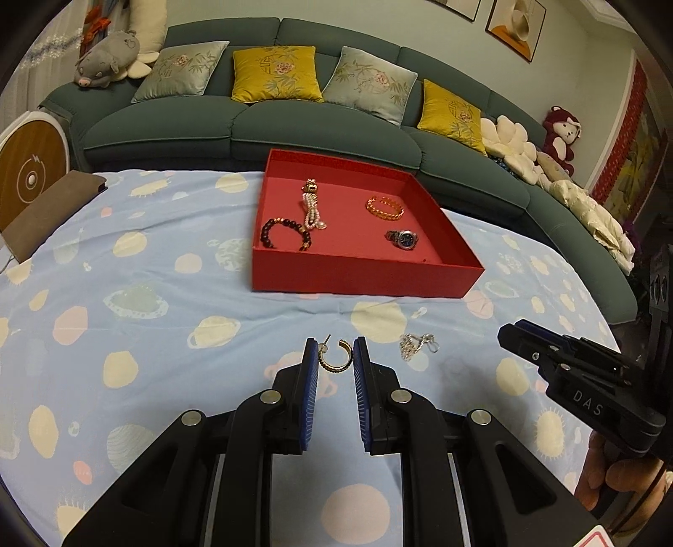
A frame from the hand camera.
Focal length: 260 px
### Say the depth of the planet-print blue cloth @ <147, 294>. Give it in inches. Digits only.
7.4

### what depth is the spot at pixel <262, 336> at
Give it in inches. Digits only.
7.8

### How much distance separates the camera from the spot at pixel <200, 225>, in inches? Digits only.
10.5

### Which of the spot at pixel <202, 405> and the spot at pixel <377, 438> is at the front, depth-wise?
spot at pixel <377, 438>

